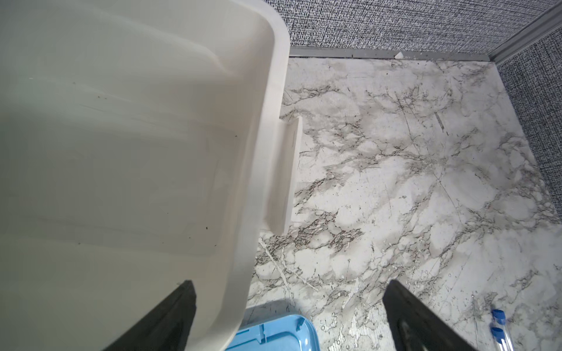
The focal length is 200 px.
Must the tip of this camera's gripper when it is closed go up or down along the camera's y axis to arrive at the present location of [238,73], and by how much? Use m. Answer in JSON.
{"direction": "up", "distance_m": 0.157}

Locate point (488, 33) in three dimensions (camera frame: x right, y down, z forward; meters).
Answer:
(0.512, -0.354, 0.505)

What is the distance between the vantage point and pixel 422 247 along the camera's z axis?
35.5 cm

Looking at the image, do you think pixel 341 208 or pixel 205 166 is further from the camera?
pixel 341 208

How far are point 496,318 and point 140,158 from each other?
644 millimetres

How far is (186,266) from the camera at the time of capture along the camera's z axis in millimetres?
251

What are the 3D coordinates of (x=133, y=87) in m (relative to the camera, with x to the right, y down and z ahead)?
(-0.203, -0.113, 0.254)

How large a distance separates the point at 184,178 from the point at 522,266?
0.676 m

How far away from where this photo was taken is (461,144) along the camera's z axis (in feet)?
1.449

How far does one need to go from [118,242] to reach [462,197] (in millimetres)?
595

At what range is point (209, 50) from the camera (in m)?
0.189

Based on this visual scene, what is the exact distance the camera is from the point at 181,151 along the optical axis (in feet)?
0.916

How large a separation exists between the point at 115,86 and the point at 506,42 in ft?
3.015

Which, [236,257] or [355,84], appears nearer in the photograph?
[236,257]

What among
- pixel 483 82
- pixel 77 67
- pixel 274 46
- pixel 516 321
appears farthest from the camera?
pixel 483 82

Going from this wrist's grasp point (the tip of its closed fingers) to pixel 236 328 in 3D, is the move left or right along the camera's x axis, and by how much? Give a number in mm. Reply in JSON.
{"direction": "left", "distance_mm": 28}

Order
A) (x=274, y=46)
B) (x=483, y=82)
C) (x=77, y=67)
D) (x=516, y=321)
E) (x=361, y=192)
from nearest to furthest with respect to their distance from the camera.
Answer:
(x=274, y=46) → (x=77, y=67) → (x=361, y=192) → (x=516, y=321) → (x=483, y=82)

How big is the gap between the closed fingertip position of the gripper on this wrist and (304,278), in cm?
21.3

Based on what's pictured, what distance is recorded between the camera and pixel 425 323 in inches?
2.66

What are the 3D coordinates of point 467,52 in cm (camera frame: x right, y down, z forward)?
(49.7, -33.4, 54.8)

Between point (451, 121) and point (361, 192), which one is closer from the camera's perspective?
point (361, 192)

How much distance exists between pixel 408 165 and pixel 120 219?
473mm

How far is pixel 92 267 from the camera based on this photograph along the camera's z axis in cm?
22.7

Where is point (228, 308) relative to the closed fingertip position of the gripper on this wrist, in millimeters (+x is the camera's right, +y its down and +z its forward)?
(-32, 14, 12)

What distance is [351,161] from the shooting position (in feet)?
1.158

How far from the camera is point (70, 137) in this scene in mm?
247
